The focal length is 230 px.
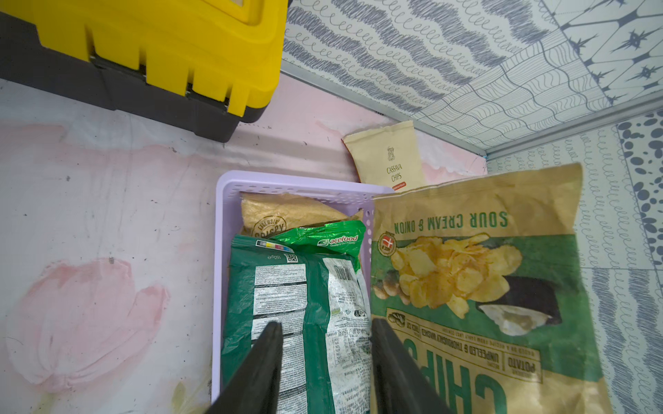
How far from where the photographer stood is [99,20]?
138 mm

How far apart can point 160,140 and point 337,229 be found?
0.798ft

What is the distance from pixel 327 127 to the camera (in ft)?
1.372

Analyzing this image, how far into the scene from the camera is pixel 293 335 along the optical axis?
268 mm

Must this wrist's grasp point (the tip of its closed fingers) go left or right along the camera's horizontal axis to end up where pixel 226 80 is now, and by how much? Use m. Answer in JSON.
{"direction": "left", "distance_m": 0.077}

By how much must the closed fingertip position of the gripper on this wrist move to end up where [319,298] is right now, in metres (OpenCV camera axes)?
(-0.010, 0.063, 0.195)

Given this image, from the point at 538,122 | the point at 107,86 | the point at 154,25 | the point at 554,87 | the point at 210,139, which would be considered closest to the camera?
the point at 154,25

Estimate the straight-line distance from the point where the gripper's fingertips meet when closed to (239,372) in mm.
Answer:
38

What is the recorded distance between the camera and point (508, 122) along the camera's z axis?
2.028ft

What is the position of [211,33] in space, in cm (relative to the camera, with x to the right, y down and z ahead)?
(-7.7, -10.5, 15.5)

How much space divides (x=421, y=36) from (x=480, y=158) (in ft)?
1.612

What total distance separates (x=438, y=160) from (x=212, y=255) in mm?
546

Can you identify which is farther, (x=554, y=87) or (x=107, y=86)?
(x=554, y=87)

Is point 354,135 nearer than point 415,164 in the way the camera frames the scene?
Yes

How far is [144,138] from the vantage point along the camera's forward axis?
271mm

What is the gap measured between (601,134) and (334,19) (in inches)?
28.70

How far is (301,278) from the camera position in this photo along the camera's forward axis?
0.281m

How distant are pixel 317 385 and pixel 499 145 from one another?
824 millimetres

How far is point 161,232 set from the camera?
0.264 metres

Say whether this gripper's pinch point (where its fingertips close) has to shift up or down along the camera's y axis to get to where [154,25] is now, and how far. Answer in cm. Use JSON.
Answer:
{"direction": "up", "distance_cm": 15.4}

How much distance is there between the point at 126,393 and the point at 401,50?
0.551 meters

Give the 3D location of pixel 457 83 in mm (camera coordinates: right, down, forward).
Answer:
(263, -223, 469)

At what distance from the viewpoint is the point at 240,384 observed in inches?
2.48

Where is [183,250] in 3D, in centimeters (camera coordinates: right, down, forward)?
(-16.8, 5.4, 27.2)

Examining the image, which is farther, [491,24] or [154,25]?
[491,24]

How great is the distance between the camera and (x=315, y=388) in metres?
0.265

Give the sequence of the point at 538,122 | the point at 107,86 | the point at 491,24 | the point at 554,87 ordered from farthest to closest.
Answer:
the point at 538,122, the point at 554,87, the point at 491,24, the point at 107,86
